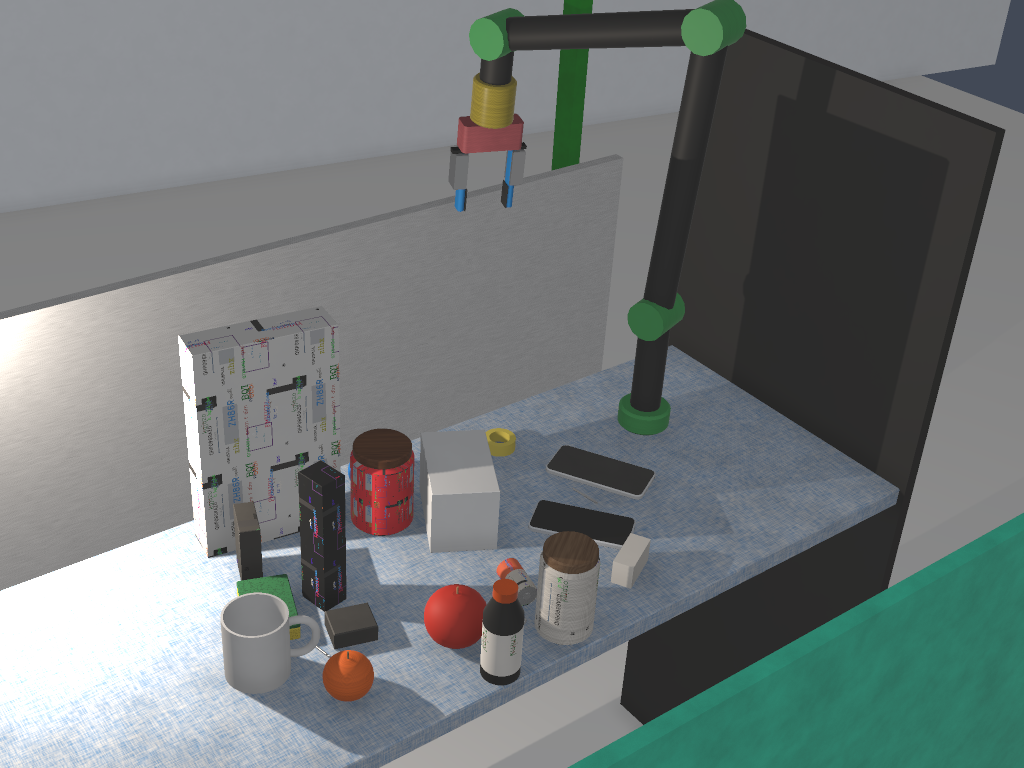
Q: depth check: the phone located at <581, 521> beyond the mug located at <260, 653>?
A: Yes
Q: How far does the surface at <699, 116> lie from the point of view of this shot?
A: 1.88 m
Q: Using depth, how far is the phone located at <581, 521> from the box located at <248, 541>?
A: 0.48 m
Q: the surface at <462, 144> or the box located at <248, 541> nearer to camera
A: The box located at <248, 541>
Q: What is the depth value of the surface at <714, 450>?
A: 2.13 m
